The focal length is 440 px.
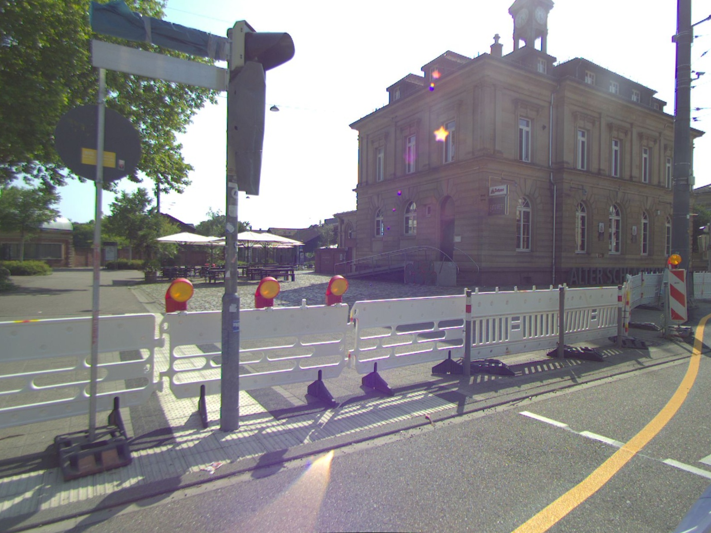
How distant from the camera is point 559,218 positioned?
74.2 ft

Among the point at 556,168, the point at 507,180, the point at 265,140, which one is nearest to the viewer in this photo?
the point at 265,140

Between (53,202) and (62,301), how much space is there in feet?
74.1

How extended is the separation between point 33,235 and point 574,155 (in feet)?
139

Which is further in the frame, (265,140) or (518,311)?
(518,311)

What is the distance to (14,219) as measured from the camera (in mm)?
31718

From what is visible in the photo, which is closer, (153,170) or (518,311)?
(518,311)

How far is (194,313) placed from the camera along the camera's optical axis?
13.9 ft

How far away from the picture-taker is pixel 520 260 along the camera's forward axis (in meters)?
21.5

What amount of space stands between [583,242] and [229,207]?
24.5 metres

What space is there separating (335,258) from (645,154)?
72.5ft

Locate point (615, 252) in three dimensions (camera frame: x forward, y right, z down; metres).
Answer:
(24.72, 14.96, -0.80)

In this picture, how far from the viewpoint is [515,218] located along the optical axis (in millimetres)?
21229

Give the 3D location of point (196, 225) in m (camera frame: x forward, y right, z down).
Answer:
(73.36, -25.93, -6.50)

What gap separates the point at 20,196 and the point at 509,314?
35.8 m

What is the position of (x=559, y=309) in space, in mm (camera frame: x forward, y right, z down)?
(7019, 3306, 670)

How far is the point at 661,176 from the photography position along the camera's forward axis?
27243mm

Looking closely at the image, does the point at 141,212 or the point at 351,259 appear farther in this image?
the point at 141,212

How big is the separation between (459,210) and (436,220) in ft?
5.94

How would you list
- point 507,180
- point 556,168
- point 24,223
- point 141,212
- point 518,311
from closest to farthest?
point 518,311 → point 507,180 → point 556,168 → point 24,223 → point 141,212

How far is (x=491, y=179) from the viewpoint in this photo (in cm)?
2037

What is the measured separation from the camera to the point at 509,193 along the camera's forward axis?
21.0 m

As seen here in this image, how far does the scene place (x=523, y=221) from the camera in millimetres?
21986
